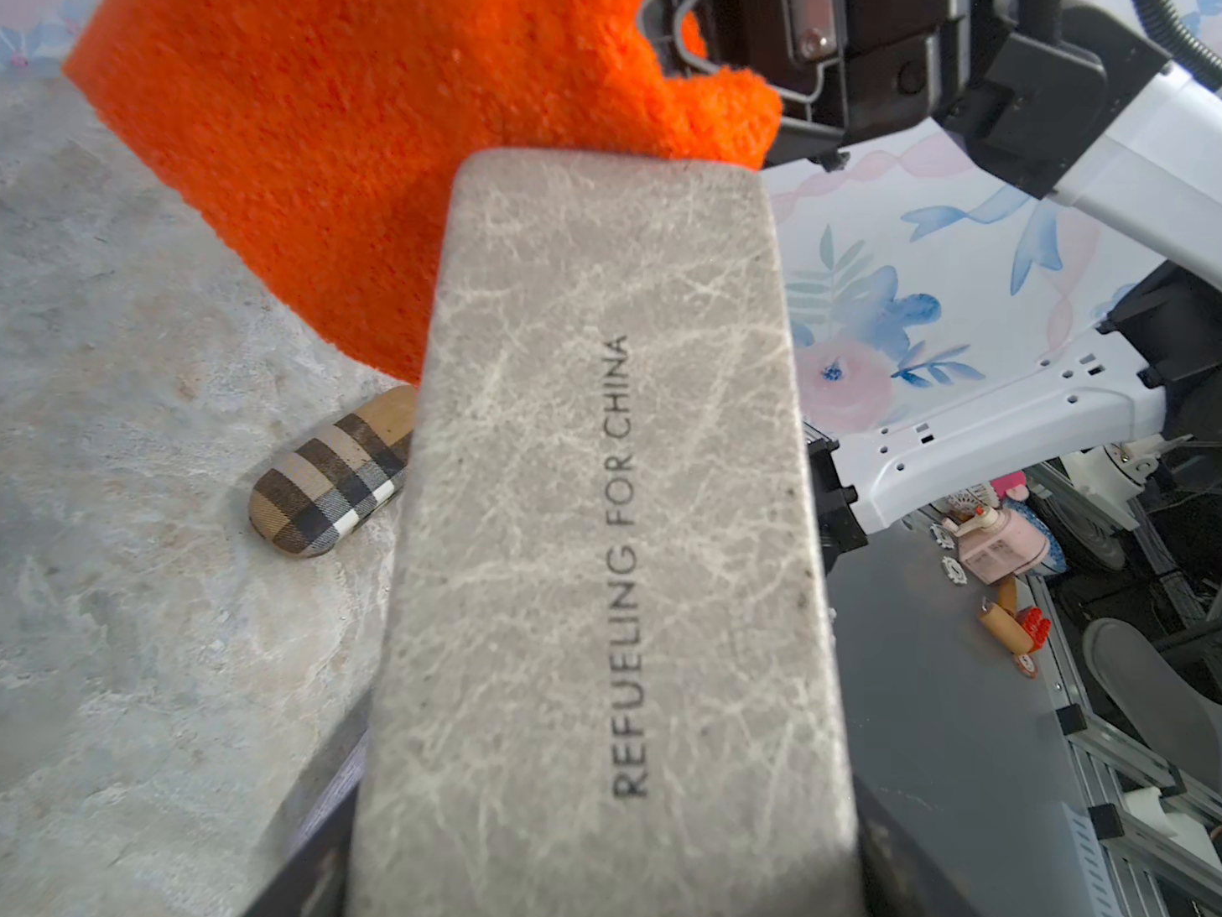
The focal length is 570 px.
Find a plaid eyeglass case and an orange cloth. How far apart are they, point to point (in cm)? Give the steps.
Plaid eyeglass case: pixel (332, 491), depth ≈ 36.6 cm
Orange cloth: pixel (357, 116), depth ≈ 13.2 cm
Offset across the image ≈ 15.4 cm
Depth offset = 36.6 − 13.2 = 23.4 cm
Distance = √(offset across the image² + depth offset²) = √(15.4² + 23.4²) = 28.0 cm
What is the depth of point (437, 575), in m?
0.08
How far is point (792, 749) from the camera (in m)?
0.07
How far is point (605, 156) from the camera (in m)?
0.12
